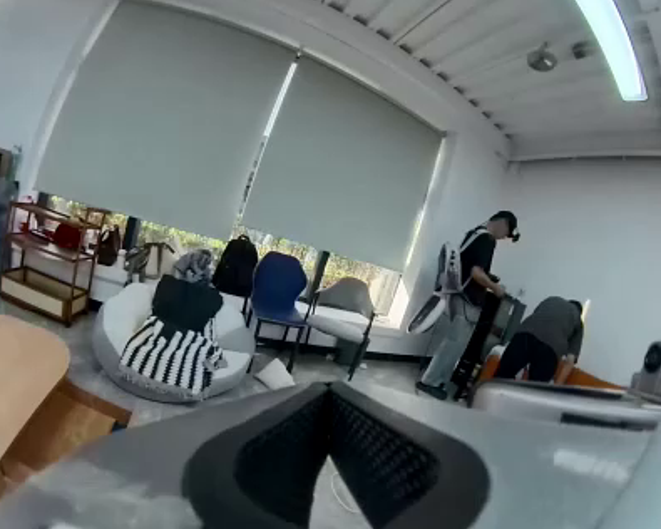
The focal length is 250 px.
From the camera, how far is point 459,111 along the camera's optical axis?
7.314ft

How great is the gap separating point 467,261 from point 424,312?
0.658 metres

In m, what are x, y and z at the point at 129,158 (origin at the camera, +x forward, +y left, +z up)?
(1.514, 1.517, 0.799)

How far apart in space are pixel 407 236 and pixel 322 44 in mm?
1968

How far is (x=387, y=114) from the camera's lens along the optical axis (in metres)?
2.185

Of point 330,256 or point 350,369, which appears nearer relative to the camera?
point 350,369

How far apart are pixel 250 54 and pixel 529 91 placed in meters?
2.549

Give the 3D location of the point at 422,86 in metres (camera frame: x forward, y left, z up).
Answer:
(2.026, -0.885, 1.684)

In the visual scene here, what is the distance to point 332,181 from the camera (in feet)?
6.995

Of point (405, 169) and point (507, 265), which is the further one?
point (507, 265)

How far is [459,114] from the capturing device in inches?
89.13

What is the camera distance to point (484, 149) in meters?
2.546

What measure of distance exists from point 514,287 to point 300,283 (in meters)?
2.464

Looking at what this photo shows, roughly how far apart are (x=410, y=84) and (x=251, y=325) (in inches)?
101.51

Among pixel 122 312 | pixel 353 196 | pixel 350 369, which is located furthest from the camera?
pixel 353 196

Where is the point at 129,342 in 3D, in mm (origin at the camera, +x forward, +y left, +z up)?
(1070, 1029, -411)

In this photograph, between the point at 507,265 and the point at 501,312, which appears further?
the point at 507,265

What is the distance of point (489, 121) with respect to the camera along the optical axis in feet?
7.976

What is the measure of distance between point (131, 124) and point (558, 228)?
13.647 feet

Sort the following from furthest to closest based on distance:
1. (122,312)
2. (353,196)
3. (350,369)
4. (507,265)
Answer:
(507,265) → (353,196) → (350,369) → (122,312)

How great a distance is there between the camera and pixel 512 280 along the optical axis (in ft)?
8.631

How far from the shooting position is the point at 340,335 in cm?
178.8

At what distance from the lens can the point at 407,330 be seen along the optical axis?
2551 millimetres
